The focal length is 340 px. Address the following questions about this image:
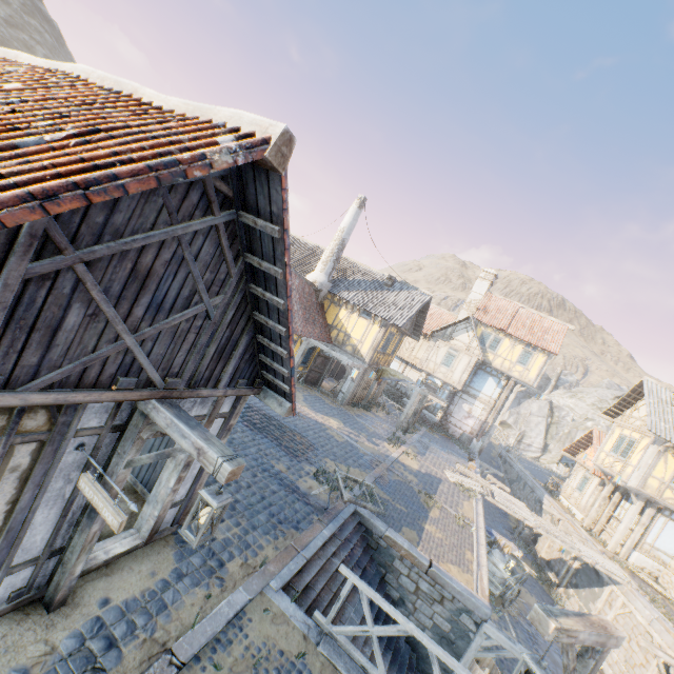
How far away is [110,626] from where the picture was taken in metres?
4.30

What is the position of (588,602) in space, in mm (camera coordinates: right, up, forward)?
(12542, -13278, 16828)

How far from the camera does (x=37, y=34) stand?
78.5 m

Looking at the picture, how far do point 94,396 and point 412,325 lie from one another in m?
22.9

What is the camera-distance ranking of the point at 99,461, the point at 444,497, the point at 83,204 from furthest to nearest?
the point at 444,497
the point at 99,461
the point at 83,204

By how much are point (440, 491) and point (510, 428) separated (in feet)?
168

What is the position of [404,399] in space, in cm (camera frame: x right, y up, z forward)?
(603, -556, 2992)

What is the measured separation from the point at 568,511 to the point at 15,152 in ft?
105

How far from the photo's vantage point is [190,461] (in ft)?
18.0

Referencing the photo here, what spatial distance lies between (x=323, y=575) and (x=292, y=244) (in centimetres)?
2250

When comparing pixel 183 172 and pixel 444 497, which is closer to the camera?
pixel 183 172

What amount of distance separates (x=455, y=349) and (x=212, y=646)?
89.0 ft

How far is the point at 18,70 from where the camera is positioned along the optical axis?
415 centimetres

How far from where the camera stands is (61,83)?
12.5ft

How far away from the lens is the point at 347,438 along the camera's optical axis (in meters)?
15.4

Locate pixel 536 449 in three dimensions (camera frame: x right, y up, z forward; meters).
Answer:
(32.46, -18.24, 54.81)

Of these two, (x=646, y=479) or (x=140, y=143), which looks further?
(x=646, y=479)

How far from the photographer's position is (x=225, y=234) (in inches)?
145

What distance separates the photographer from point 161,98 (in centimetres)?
347

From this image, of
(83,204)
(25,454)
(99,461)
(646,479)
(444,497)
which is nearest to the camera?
(83,204)

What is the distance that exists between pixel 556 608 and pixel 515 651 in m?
6.41

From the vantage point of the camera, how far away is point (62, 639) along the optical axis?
12.9 ft

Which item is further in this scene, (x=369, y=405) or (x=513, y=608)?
(x=369, y=405)
